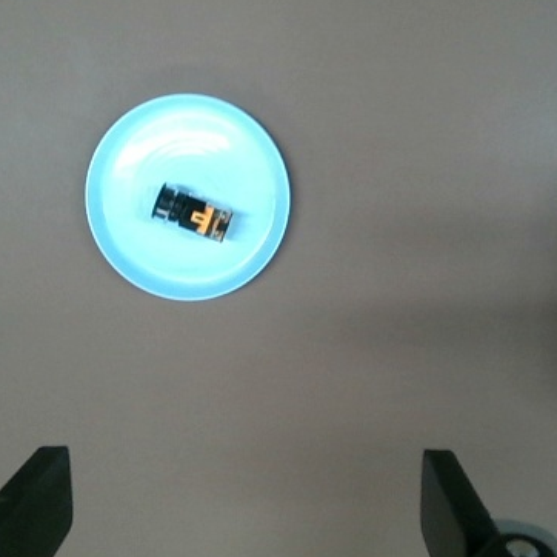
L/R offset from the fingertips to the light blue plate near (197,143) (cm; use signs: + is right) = -6.8
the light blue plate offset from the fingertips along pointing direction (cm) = 39.1
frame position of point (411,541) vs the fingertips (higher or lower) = lower
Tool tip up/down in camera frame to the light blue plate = up
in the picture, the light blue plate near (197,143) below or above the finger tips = above
